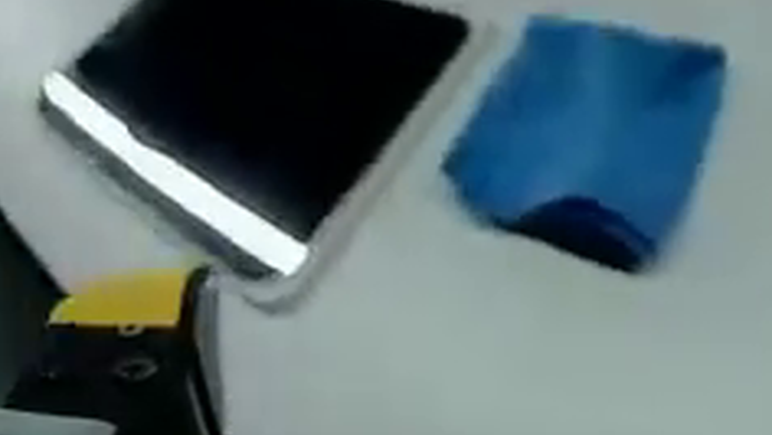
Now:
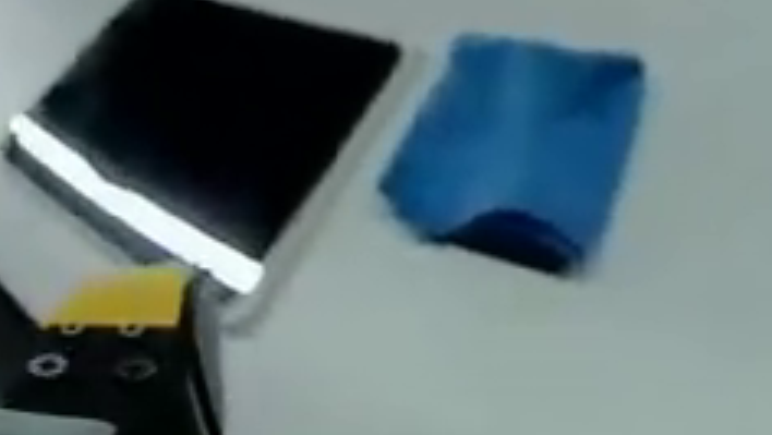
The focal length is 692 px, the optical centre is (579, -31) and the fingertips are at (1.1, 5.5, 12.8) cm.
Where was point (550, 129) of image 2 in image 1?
[632, 116]
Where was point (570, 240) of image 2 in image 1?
[641, 233]
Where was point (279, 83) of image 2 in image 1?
[338, 53]
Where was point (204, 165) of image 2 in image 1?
[252, 136]
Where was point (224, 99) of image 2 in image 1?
[277, 67]
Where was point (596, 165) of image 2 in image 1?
[674, 155]
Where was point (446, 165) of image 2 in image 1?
[515, 147]
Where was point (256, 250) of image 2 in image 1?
[303, 228]
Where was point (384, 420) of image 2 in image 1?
[433, 414]
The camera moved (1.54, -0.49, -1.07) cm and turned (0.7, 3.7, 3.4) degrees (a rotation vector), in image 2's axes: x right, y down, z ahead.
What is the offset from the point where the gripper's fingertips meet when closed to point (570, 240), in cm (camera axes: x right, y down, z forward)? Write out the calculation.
Same point in image 1: (641, 233)
Lens distortion: too large to triangulate
Depth by eye ~ 22.3 cm
Right of the camera ~ -0.3 cm
Down from the camera ~ 9.3 cm
From the fingertips = (right, down, depth) - fingertips = (-0.3, 9.3, 22.3) - (1.1, 5.5, 12.8) = (-1.4, 3.8, 9.5) cm
Between the fingers? no
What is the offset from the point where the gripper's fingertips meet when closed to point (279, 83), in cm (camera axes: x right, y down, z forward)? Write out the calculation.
Same point in image 1: (338, 53)
Lens distortion: too large to triangulate
Depth by eye ~ 31.4 cm
Right of the camera ~ -14.8 cm
Down from the camera ~ 5.6 cm
From the fingertips = (right, down, depth) - fingertips = (-14.8, 5.6, 31.4) - (1.1, 5.5, 12.8) = (-15.9, 0.1, 18.6) cm
Between the fingers? no
